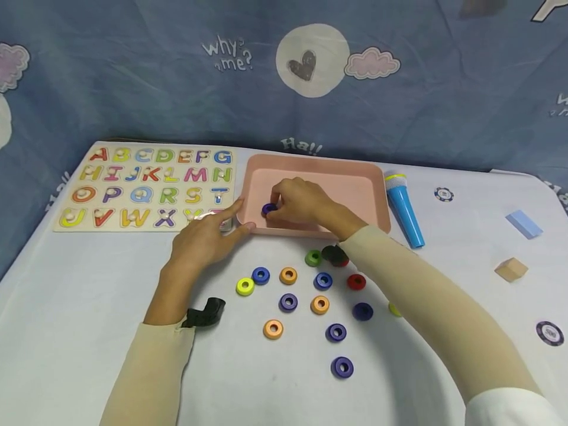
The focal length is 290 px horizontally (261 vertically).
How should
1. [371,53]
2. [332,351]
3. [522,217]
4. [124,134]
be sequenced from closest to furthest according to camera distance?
[332,351]
[371,53]
[522,217]
[124,134]

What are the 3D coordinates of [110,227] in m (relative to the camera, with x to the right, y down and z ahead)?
(-0.299, 0.029, 0.499)

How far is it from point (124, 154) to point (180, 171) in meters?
0.125

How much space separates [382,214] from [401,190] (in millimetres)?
73

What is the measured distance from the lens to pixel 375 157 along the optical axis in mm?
660

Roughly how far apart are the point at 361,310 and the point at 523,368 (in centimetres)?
20.7

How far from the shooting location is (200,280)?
1.477ft

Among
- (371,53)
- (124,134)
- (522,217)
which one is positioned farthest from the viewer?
(124,134)

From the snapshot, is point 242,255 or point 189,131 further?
point 189,131

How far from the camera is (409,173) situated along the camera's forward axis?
0.623 metres

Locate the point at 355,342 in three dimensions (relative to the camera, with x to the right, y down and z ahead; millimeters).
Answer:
(107, 216, 426)

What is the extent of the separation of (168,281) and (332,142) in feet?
1.530

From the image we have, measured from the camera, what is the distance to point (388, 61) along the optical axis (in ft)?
1.580

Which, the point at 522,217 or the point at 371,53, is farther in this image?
the point at 522,217

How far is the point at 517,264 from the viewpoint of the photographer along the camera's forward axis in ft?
1.550

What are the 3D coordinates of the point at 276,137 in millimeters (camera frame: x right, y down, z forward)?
(-17, -192, 659)

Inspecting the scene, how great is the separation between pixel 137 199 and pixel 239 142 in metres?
0.274

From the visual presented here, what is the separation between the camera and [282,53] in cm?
47.2

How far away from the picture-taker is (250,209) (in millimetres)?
545

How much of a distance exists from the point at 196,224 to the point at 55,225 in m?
0.266

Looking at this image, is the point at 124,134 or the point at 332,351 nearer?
the point at 332,351

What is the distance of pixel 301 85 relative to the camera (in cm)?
51.5

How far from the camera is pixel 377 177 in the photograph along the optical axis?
56.6 centimetres
